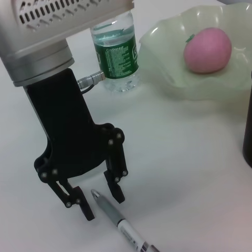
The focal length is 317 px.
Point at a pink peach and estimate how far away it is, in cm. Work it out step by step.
Pixel: (208, 50)
Edge pixels: (207, 28), (207, 73)
Span in pixels = 73 − 28 = 45 px
Real span ≈ 6.3 cm
Depth = focal length × real span ÷ span in pixels = 317 × 6.3 ÷ 45 = 44.4 cm
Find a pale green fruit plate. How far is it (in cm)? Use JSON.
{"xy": [167, 78], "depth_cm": 41.7}
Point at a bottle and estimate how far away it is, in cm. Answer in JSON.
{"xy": [115, 52], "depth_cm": 43.4}
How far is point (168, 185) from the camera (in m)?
0.34
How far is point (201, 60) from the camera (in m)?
0.45
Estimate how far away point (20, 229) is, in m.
0.34
